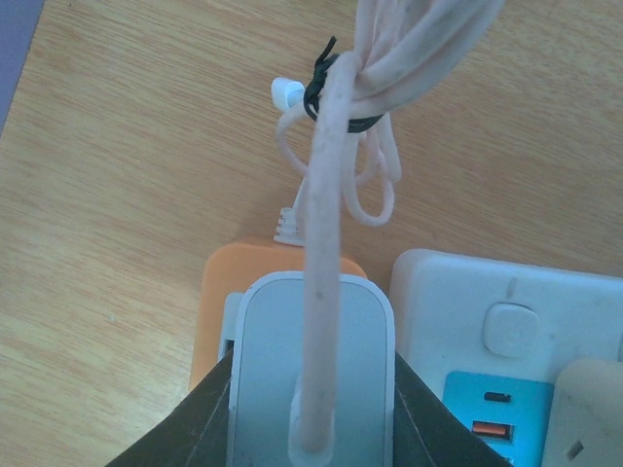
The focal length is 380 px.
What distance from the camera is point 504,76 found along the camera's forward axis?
13.9 cm

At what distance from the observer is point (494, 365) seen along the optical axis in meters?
0.111

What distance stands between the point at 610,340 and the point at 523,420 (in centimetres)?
3.5

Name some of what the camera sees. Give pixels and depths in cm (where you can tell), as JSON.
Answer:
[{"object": "bundled cord", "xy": [327, 195]}, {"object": "plug", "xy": [289, 227], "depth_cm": 12.1}]

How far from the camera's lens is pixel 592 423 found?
94 mm

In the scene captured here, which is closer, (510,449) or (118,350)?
(510,449)

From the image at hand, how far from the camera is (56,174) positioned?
138 mm

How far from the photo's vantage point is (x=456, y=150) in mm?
140

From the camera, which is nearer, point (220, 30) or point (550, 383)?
point (550, 383)

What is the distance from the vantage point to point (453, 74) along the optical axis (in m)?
0.139

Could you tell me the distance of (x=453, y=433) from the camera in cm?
6.1

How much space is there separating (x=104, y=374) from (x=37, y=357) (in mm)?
26

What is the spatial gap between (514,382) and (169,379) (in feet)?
0.382

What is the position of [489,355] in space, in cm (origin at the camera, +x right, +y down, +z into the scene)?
(5.3, 3.7, 11.1)

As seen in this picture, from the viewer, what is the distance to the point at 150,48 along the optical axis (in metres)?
0.137

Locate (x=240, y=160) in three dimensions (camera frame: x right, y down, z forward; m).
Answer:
(-0.025, -0.026, 0.139)

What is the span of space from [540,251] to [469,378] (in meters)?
0.061

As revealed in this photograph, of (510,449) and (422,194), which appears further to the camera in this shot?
(422,194)
